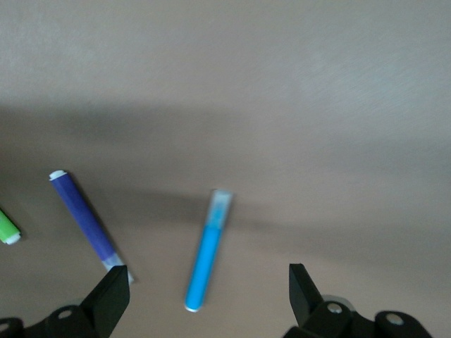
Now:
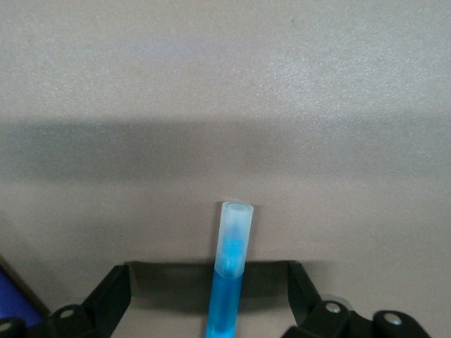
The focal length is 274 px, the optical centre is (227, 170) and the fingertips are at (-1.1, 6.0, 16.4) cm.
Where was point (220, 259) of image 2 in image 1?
[208, 219]
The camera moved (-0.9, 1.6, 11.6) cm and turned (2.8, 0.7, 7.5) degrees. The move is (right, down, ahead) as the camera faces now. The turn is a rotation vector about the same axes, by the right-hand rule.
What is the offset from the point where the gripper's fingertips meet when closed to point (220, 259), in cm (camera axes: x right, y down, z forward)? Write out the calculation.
Match in image 1: (208, 219)
Lens distortion: small
Without the rotation = (208, 219) rotated by (-2.8, -0.7, -7.5) degrees = (212, 235)
Parallax in y = 235 - 259 = -24 px
Pixels from centre = 235 - 170 = 65 px
Depth = (focal length * move down - pixels from centre * move ahead) / parallax = (274 * 1.6 - 65 * 11.6) / (-24) = (438.4 - 754) / (-24) = -315.6 / (-24) = 13.2 cm
Right of the camera = (x - centre x) * depth / focal length = (220 - 227) * 13.2 / 274 = -0.3 cm
Down from the camera = (y - centre y) * depth / focal length = (259 - 170) * 13.2 / 274 = 4.3 cm
Offset = (right, down, depth) - fingertips = (-0.3, 4.3, 13.2) - (-1.1, 6.0, 16.4) = (0.8, -1.7, -3.2) cm
Would the fingertips close on that exact spot? no
